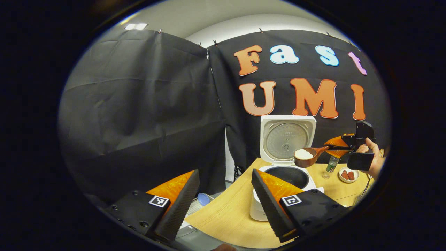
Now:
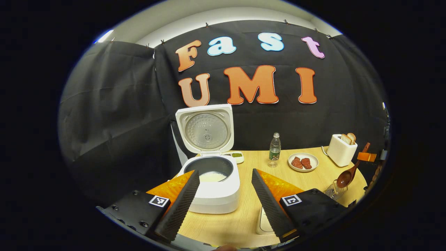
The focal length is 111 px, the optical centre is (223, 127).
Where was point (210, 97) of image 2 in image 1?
[275, 105]
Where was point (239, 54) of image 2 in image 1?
[303, 66]
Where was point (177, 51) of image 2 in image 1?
[235, 54]
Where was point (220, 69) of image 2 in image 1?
[284, 78]
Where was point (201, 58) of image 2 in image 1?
[264, 64]
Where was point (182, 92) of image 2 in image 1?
[243, 97]
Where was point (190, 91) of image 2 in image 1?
[252, 97]
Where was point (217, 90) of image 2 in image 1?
[282, 100]
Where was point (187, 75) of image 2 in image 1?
[249, 81]
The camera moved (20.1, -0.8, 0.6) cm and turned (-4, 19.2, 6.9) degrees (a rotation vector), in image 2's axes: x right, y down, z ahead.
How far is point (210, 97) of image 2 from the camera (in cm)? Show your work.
Match in image 1: (275, 105)
Lens distortion: too large to triangulate
Depth ~ 85.0 cm
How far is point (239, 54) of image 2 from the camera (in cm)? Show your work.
Match in image 1: (303, 66)
Lens distortion: too large to triangulate
Depth ~ 65.1 cm
